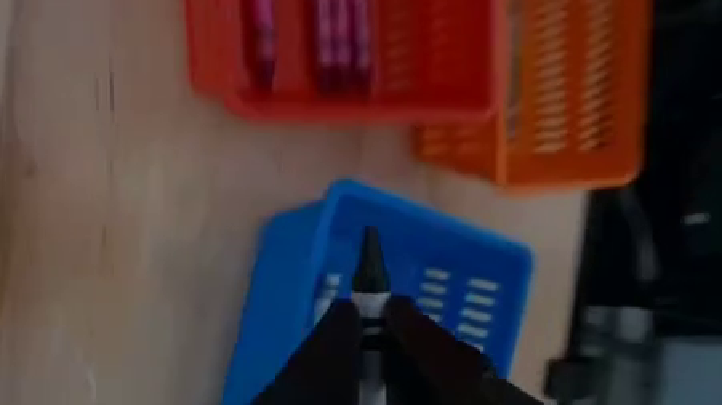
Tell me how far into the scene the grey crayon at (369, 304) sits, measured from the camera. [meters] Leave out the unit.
0.099
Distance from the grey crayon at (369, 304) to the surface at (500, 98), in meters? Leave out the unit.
0.134
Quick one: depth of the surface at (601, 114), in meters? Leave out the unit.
0.288
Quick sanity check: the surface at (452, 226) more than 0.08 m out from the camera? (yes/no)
yes
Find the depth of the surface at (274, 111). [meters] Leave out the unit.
0.156
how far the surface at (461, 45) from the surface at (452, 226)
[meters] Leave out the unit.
0.073
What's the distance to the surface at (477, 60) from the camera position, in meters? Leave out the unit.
0.209
